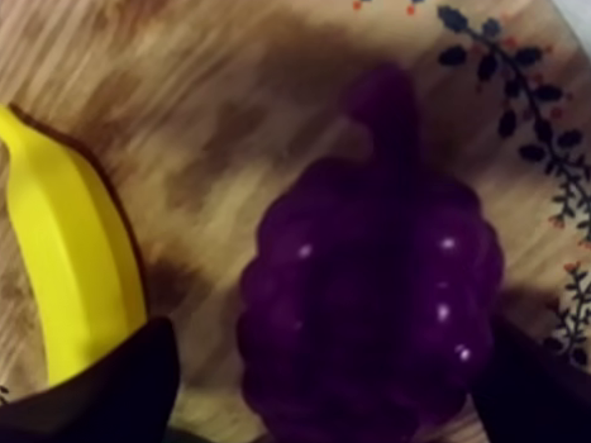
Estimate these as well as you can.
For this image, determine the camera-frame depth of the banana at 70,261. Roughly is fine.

0.15 metres

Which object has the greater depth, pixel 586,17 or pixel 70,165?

pixel 70,165

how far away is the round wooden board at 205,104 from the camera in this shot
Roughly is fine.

0.15 metres

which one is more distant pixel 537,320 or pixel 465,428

pixel 465,428

